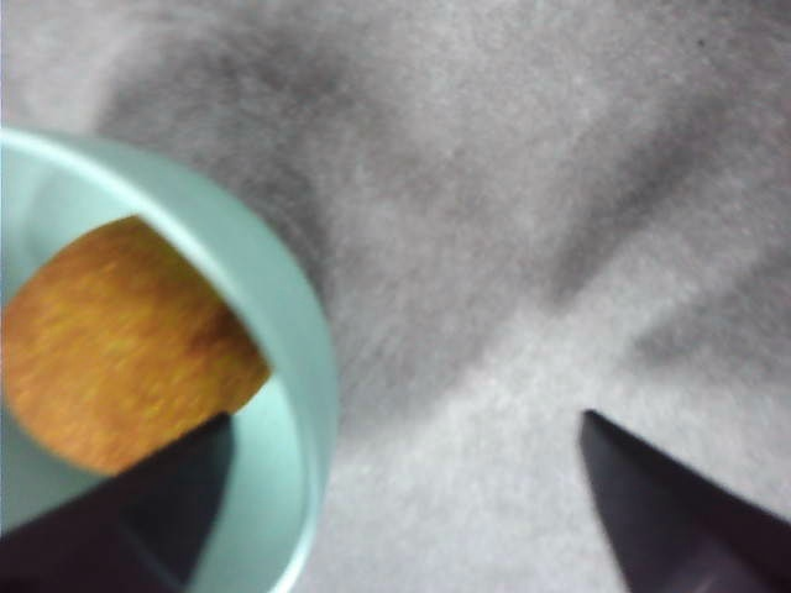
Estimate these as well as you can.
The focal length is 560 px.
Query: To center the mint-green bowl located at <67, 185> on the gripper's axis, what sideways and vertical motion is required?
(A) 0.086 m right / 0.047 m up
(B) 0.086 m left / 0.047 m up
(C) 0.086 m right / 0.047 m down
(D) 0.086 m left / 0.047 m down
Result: (B) 0.086 m left / 0.047 m up
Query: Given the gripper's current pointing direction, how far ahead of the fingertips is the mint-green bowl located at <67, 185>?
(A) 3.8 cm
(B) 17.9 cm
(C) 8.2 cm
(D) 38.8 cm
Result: (A) 3.8 cm
